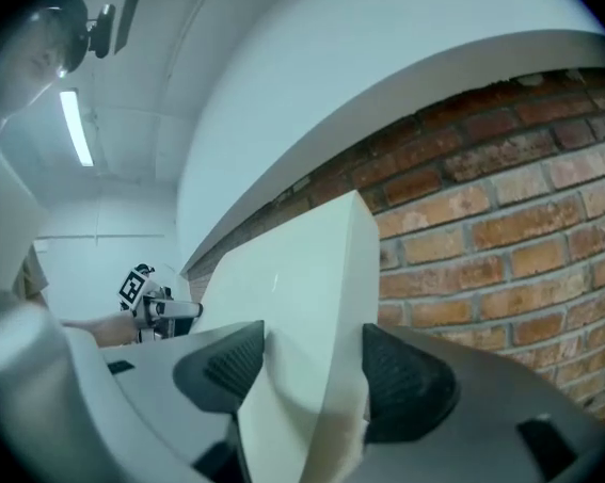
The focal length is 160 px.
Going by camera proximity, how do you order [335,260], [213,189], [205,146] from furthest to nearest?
1. [205,146]
2. [213,189]
3. [335,260]

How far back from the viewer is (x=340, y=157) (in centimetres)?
36.4

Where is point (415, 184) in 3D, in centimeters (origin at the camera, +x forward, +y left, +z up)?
(25.0, -20.8, 10.6)

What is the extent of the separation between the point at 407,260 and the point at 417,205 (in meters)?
0.105

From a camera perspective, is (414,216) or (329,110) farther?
(414,216)

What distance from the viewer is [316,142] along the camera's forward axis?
0.274m

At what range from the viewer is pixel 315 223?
125 millimetres

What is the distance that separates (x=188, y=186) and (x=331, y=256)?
69.59 inches

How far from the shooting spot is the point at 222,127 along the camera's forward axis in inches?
25.45

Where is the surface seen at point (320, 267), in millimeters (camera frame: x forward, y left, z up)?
(102, -12, -16)

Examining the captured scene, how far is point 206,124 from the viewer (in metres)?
0.987

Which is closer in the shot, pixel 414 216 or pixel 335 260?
pixel 335 260

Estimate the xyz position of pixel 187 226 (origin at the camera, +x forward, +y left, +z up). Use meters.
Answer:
(1.271, 1.025, 0.134)

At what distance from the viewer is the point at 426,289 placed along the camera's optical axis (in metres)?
0.237

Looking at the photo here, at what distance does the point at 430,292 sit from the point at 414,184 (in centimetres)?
20.0

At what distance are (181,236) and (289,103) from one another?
6.450 feet

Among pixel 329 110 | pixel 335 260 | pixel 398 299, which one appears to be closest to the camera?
pixel 335 260

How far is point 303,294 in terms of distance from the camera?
0.099m

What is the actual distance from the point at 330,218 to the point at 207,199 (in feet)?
2.611

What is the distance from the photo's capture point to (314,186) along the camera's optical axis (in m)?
0.425

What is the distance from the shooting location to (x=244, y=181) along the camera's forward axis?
41.1cm

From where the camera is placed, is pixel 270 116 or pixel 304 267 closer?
pixel 304 267

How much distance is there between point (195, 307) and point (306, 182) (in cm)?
39.8
